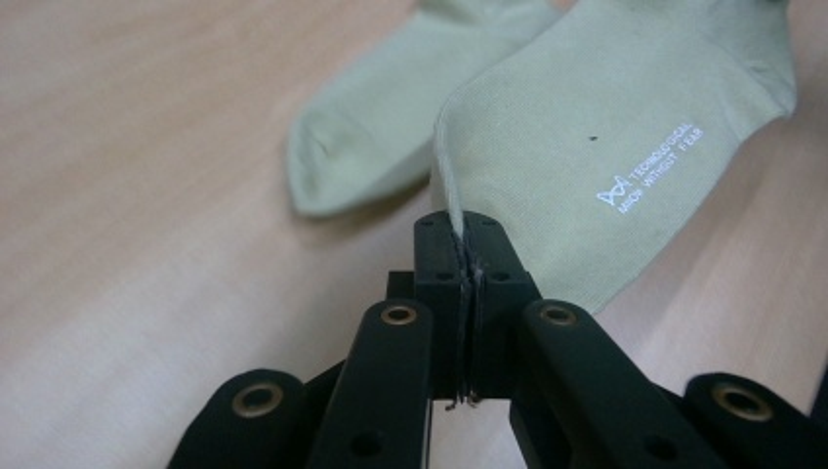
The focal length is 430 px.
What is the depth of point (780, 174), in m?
0.217
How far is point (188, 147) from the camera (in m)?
0.191
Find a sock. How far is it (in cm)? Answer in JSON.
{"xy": [606, 126], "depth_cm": 13.1}
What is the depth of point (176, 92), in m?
0.204
